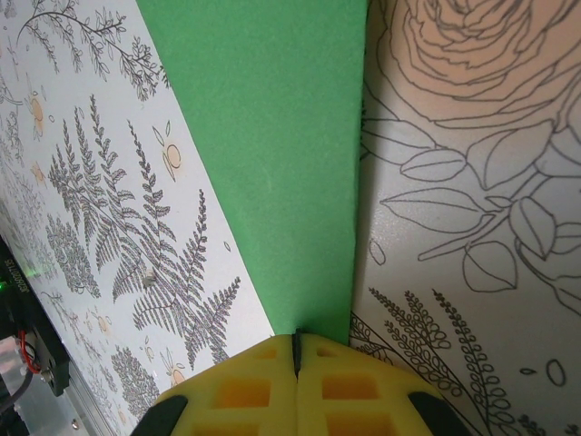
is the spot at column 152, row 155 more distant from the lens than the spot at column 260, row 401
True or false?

True.

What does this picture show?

A yellow gripper is at the edge of a flat green piece lying on a pale surface covered in line drawings of plants and flowers, with some dark equipment and wires at the left.

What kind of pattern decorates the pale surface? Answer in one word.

Floral

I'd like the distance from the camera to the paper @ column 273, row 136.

About 7.6 cm.

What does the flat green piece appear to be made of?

It appears to be made of paper or thin card.

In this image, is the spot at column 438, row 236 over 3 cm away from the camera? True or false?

True.

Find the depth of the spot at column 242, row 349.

About 11.4 cm.

